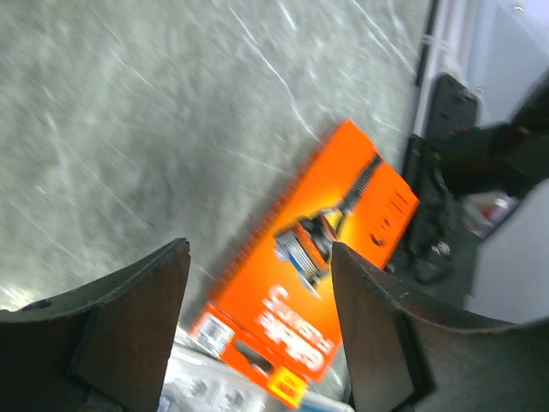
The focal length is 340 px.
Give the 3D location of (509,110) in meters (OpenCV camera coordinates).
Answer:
(0.299, -0.124, 0.421)

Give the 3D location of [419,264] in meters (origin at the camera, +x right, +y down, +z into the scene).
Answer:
(0.136, 0.053, 0.313)

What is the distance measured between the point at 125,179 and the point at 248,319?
11.9 centimetres

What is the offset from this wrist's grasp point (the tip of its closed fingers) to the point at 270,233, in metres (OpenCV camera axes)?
(0.004, 0.000, 0.081)

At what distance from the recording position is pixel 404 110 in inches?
13.24

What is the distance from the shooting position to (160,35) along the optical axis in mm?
229

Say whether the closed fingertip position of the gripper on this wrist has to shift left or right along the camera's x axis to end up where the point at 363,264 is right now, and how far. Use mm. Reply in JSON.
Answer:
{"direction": "right", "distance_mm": 36}

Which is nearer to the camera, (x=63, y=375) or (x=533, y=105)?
(x=63, y=375)

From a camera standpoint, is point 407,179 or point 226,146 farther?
point 407,179

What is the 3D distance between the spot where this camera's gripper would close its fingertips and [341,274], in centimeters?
4.0

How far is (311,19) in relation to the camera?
29.0 centimetres

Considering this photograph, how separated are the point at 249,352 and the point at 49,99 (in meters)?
0.200

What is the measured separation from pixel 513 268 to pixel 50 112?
485mm

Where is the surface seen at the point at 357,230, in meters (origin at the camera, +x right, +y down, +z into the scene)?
(0.066, 0.018, 0.265)

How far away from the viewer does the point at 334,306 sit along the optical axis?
250mm

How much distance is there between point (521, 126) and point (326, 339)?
20.9 cm

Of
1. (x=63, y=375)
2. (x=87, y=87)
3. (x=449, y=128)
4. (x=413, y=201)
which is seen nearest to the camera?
(x=63, y=375)

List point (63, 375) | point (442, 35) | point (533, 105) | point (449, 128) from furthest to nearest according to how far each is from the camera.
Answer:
point (442, 35) > point (449, 128) > point (533, 105) > point (63, 375)

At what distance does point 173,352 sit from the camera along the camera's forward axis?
21.6 cm

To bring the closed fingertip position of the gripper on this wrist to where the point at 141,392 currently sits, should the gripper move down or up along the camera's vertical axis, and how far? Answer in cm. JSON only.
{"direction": "down", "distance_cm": 3.6}

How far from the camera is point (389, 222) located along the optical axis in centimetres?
28.1

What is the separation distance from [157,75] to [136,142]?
0.050m

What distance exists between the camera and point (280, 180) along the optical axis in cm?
26.3

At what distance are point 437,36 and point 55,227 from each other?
1.343ft

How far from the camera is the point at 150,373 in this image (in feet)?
0.340

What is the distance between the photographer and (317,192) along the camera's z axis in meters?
0.251

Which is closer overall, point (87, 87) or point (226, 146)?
point (87, 87)
